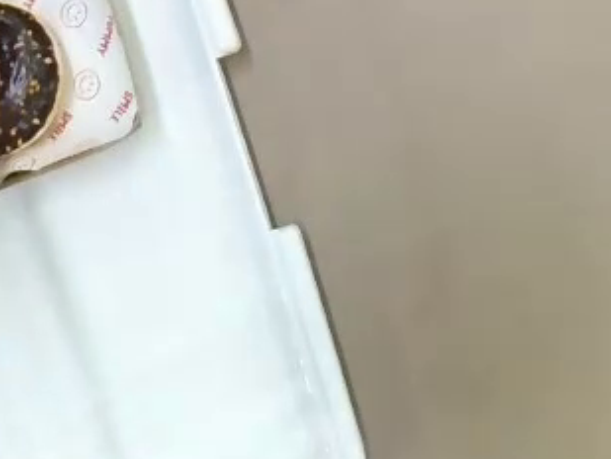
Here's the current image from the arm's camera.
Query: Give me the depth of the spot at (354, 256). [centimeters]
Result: 41.1
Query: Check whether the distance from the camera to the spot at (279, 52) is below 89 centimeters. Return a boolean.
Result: True
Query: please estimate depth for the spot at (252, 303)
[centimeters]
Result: 41.5
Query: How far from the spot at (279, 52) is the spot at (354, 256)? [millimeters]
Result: 123
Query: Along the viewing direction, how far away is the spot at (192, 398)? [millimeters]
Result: 429
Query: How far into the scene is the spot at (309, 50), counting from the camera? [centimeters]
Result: 39.7
